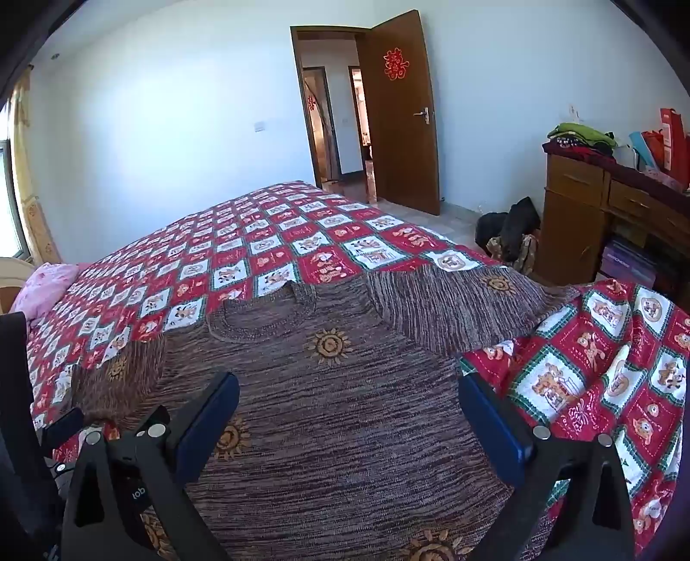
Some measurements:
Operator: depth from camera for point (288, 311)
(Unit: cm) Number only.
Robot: 36.8
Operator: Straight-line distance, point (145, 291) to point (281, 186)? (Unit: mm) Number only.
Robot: 900
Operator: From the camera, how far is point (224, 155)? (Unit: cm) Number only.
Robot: 178.9
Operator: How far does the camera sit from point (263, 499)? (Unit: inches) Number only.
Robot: 6.7
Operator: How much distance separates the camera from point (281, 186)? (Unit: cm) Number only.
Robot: 122.1
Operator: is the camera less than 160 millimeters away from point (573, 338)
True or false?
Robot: false
